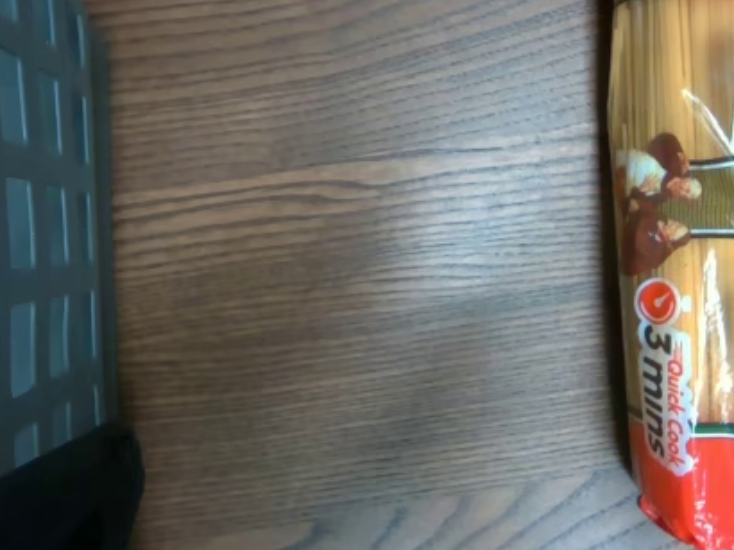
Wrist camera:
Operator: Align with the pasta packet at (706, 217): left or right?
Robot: right
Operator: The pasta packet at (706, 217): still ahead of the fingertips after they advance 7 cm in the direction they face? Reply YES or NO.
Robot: YES
